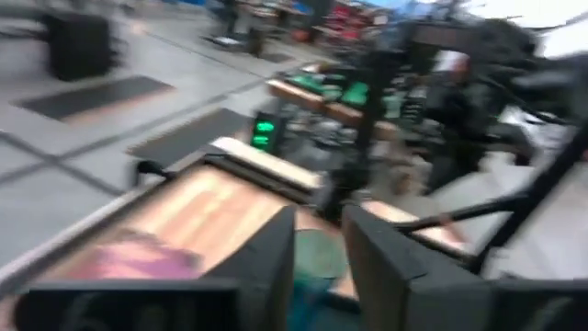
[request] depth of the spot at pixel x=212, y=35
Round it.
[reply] About 563 centimetres.
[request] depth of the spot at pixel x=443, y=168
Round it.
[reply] About 40 centimetres.
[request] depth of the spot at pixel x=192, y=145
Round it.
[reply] About 259 centimetres.
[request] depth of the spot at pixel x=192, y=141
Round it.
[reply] About 267 centimetres.
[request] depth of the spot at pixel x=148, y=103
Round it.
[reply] About 306 centimetres.
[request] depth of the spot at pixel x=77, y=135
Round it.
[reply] About 224 centimetres.
